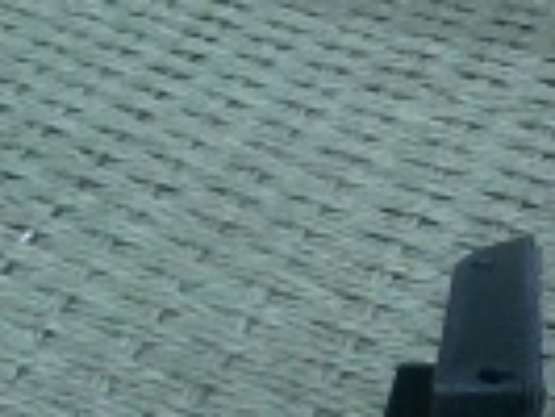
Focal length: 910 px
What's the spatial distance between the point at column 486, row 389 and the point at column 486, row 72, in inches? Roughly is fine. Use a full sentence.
The direct distance between the point at column 486, row 389 and the point at column 486, row 72 works out to 9 in.
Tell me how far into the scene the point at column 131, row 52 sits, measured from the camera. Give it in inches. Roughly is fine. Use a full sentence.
In camera coordinates, the point at column 131, row 52 has a depth of 13 in.
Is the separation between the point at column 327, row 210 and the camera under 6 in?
No
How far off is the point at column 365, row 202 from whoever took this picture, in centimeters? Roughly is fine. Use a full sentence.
The distance from the camera to the point at column 365, row 202 is 26 cm.
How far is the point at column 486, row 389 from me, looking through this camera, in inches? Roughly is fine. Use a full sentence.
The distance from the camera to the point at column 486, row 389 is 3 in.
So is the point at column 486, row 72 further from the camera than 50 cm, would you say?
No
